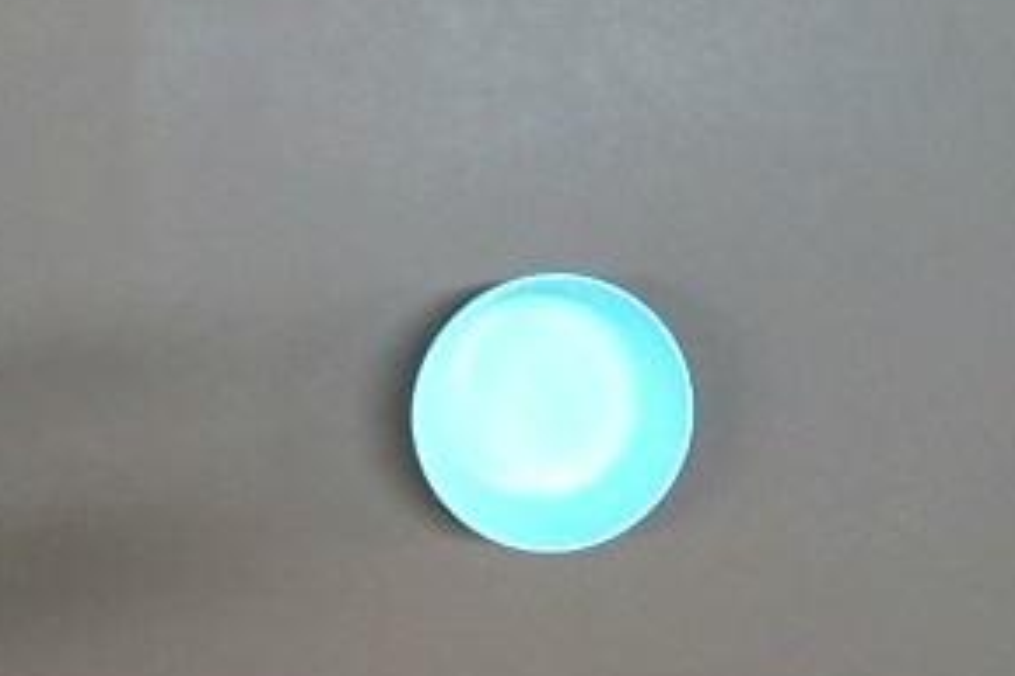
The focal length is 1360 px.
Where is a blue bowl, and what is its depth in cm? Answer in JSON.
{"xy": [558, 387], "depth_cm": 61.3}
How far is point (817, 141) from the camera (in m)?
0.604
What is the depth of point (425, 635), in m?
0.636
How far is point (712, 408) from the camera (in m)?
0.621
